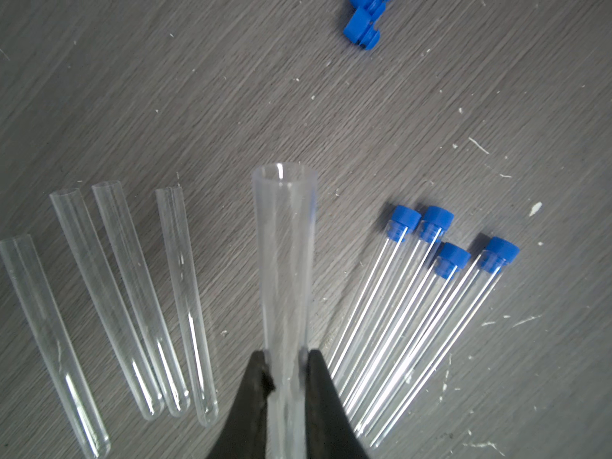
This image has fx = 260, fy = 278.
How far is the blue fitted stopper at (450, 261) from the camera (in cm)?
15.3
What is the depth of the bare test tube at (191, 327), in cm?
17.0
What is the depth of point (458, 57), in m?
0.16
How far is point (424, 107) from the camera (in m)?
0.17
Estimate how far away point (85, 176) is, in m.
0.17
